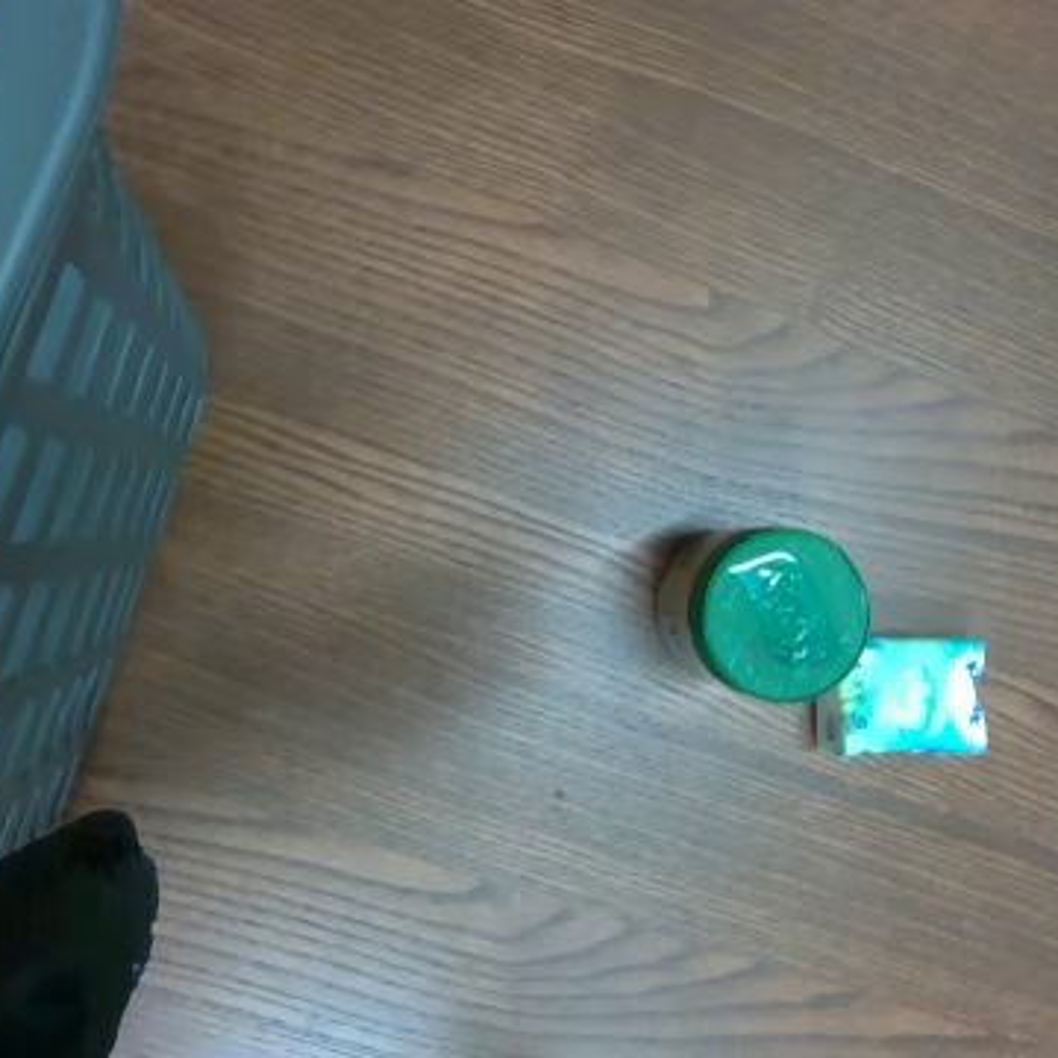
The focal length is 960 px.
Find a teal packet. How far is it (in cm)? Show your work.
Location: (903, 706)
Opposite edges: (898, 638), (901, 750)
Span in pixels = sqrt((901 - 898)^2 + (750 - 638)^2) = 112 px
Real span: about 4.8 cm
Depth = focal length * real span / span in pixels = 960 * 4.8 / 112 = 41.1 cm
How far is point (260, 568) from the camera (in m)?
0.406
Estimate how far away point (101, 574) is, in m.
0.303
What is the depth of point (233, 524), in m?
0.405
